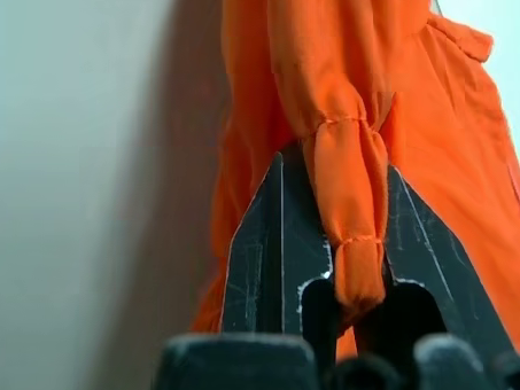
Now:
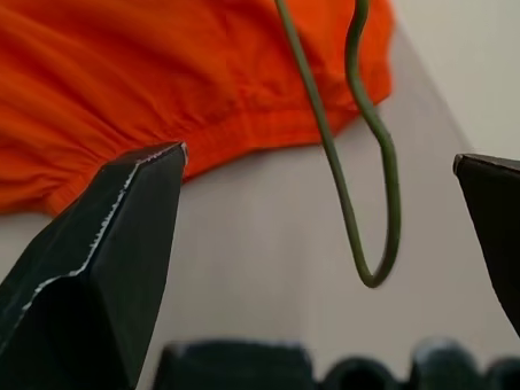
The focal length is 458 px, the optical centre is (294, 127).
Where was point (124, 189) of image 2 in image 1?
on the gripper
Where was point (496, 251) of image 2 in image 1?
on the gripper
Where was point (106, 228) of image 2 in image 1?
on the gripper
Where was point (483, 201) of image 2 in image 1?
on the gripper
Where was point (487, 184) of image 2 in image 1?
on the gripper
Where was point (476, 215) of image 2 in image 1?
on the gripper
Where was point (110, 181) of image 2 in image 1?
on the gripper
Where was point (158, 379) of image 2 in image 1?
on the gripper
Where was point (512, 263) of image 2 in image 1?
on the gripper
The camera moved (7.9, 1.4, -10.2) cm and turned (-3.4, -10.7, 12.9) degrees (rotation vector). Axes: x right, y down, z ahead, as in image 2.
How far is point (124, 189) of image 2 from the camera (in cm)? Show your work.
In image 1: it moves with the camera, so can't triangulate
Estimated depth ~ 7.0 cm
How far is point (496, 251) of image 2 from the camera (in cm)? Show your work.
In image 1: it moves with the camera, so can't triangulate
Estimated depth ~ 8.6 cm
